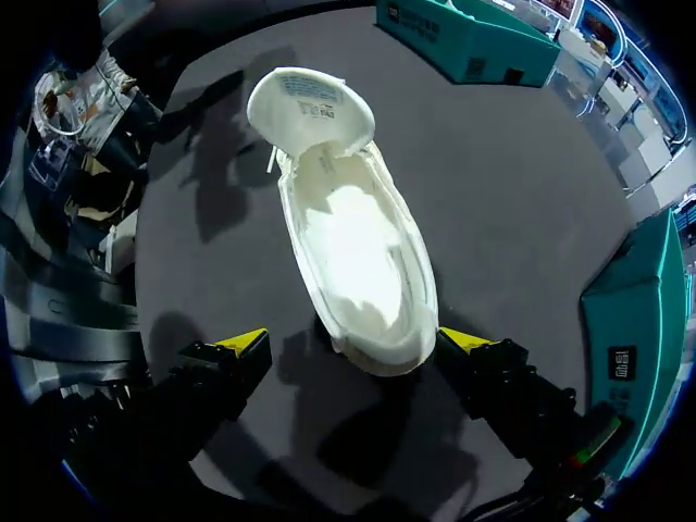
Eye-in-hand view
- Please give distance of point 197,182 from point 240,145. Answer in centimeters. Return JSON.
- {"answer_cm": 8.6}
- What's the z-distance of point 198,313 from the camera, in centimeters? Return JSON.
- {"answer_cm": 22.5}
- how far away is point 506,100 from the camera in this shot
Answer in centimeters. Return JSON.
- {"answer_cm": 28.9}
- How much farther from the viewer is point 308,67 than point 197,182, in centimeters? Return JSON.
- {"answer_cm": 6.1}
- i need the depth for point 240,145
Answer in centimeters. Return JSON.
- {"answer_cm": 28.8}
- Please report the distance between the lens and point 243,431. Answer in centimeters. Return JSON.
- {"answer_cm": 18.4}
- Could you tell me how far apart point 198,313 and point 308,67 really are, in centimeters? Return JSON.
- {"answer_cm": 45.6}
